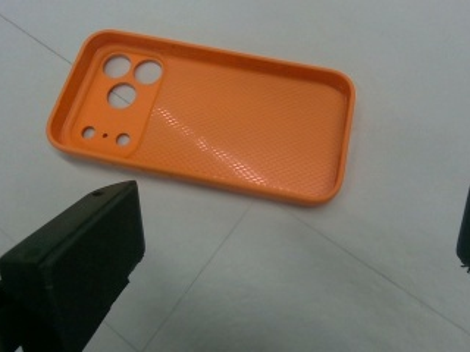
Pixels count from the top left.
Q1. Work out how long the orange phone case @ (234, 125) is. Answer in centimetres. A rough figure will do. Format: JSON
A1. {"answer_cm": 16}

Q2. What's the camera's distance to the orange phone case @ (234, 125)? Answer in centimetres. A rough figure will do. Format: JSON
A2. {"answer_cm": 17}

